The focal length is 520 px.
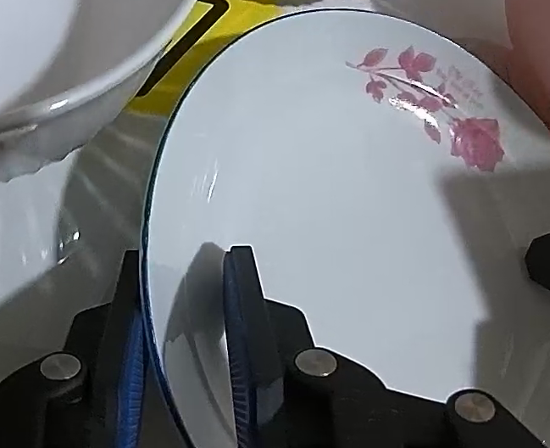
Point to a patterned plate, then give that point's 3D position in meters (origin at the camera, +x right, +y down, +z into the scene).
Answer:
(363, 233), at (0.028, 0.004, 0.164)

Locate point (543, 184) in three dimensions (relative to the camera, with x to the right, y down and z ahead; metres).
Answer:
(0.106, -0.011, 0.185)

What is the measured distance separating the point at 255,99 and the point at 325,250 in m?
0.049

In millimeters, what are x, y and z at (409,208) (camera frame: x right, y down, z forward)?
(46, -4, 175)

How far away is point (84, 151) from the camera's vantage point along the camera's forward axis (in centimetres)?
14.0

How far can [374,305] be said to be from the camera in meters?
0.157

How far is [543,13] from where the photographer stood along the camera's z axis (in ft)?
0.561

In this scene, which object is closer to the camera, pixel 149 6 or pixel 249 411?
pixel 249 411

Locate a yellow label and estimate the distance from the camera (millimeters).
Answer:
(194, 38), 168 millimeters

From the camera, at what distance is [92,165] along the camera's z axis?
140 millimetres

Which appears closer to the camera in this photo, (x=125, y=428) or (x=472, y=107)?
(x=125, y=428)

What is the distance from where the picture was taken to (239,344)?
0.093 metres

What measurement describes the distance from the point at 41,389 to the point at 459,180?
15.9 cm

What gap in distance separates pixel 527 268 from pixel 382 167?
0.227 feet

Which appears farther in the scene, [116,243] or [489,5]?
[489,5]

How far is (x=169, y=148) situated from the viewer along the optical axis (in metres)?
0.115

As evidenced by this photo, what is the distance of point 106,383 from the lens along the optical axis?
0.077 metres

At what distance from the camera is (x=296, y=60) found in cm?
15.4

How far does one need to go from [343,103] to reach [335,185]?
1.10 inches
